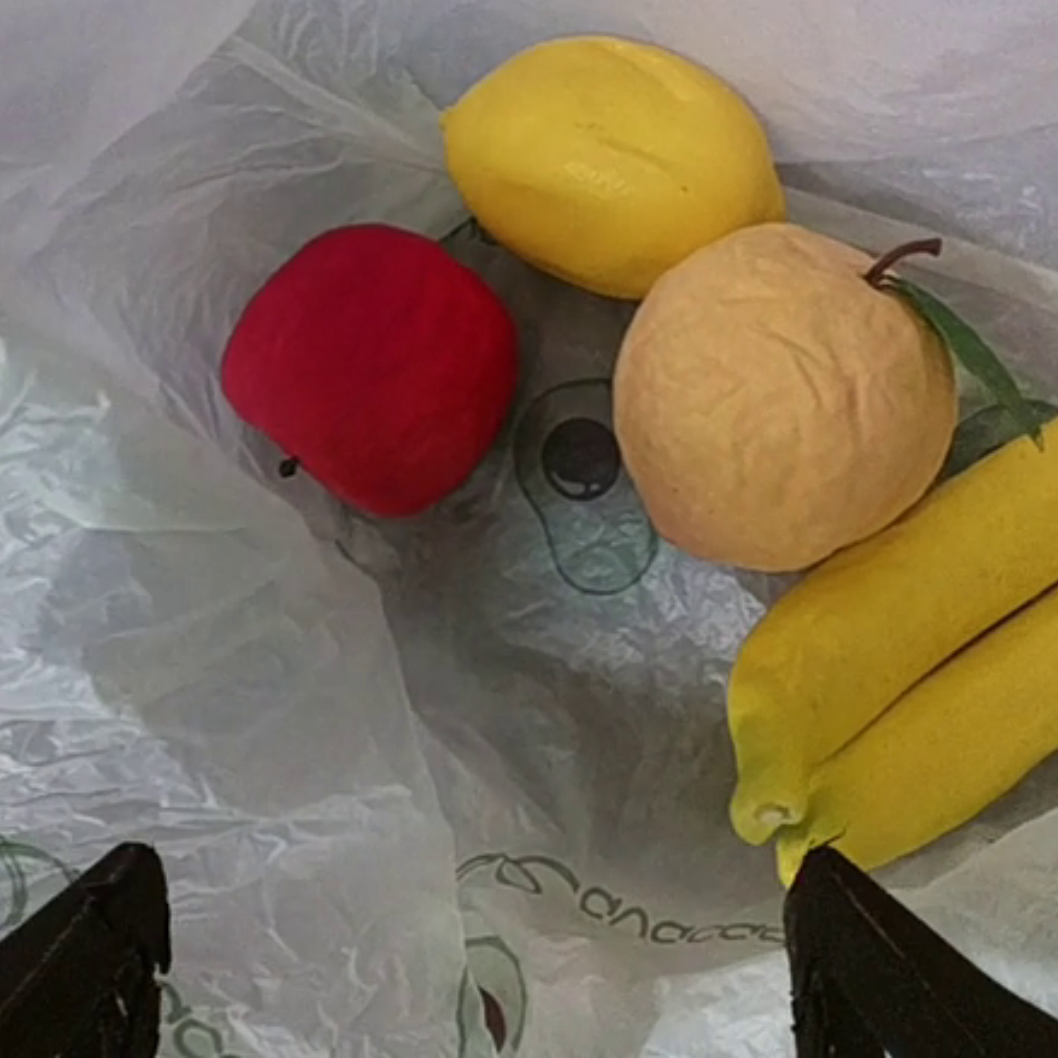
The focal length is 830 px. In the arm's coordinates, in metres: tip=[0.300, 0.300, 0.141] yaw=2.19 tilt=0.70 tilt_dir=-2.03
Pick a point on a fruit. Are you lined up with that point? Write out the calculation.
Fruit: at (784, 396)
Where the gripper would land if it went straight down: (653, 745)
Error right in the image ≈ 0.038 m
Error up in the image ≈ 0.075 m
Image right, in the arm's axes = (cos(yaw), sin(yaw)) = (cos(2.19), sin(2.19)) = (-0.580, 0.814)
Image up, in the arm's axes = (-sin(yaw), cos(yaw)) = (-0.814, -0.580)
Move = error right · image right + error up · image up = 0.038 · (-0.580, 0.814) + 0.075 · (-0.814, -0.580) = (-0.083, -0.013) m
Goal = tip + move = (0.300, 0.300) + (-0.083, -0.013) = (0.217, 0.287) m
Length of the move = √((-0.083)² + (-0.013)²) = 0.084 m
Lined up (within 0.02 m)? 0.084 ≥ 0.02, so no
